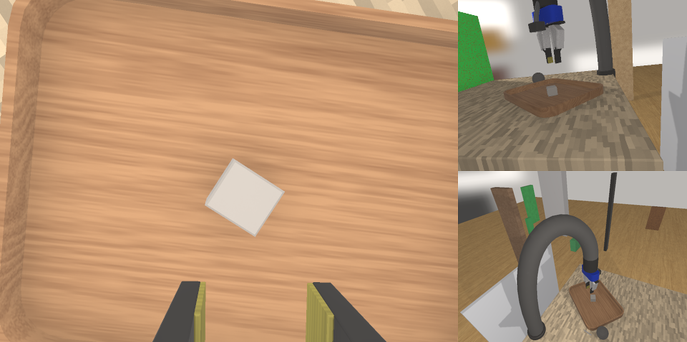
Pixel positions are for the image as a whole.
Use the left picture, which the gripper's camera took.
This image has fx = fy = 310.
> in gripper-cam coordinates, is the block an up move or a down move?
Up
